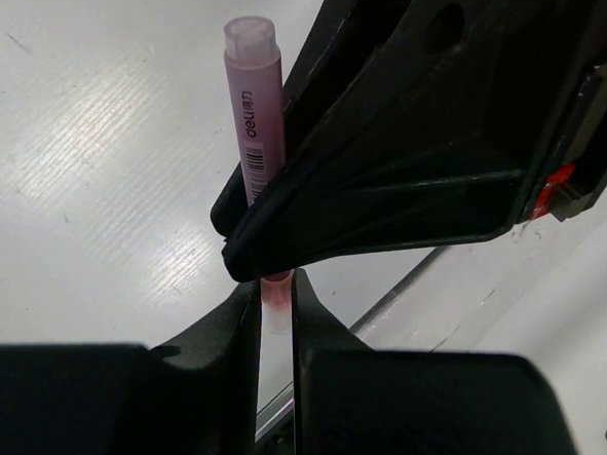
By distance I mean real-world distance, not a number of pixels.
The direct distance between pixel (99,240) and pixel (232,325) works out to 29 centimetres.
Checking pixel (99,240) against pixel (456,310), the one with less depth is pixel (99,240).
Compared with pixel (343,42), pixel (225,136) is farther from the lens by 24 centimetres.
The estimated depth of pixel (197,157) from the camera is 33 centimetres.
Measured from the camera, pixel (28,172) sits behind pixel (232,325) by 21 centimetres.
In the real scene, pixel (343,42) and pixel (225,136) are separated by 25 centimetres, point to point.
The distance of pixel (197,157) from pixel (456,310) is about 33 centimetres.
